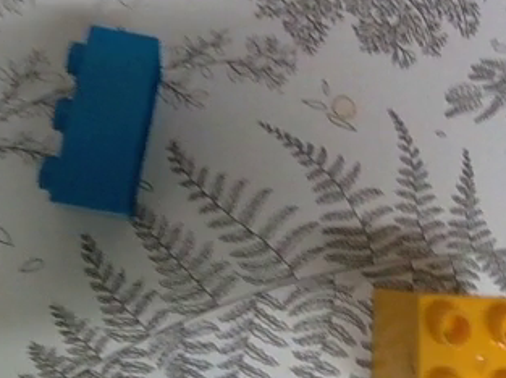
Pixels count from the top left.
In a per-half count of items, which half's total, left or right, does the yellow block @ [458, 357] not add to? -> left
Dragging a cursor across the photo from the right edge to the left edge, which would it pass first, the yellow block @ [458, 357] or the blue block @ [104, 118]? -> the yellow block
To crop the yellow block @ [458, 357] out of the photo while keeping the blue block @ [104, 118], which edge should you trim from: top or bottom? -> bottom
